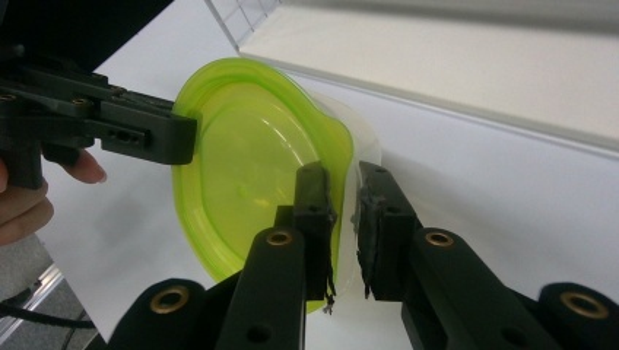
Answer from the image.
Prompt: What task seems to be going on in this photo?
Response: Grippers seem to be handling a container and its lid, either opening or closing it.

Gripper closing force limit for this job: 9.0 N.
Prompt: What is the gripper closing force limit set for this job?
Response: The closing force limit is 9.0 N.

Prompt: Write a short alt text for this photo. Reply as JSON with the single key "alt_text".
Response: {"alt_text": "Black grippers at a round container with a bright green lid on a white surface"}

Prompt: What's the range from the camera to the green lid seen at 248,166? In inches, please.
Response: approximately 5.3 in

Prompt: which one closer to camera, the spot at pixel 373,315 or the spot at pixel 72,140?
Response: the spot at pixel 72,140

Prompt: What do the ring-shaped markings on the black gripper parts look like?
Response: They are small brass-coloured rings set around dark holes.

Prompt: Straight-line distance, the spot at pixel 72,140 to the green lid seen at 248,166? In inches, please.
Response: approximately 3.2 in

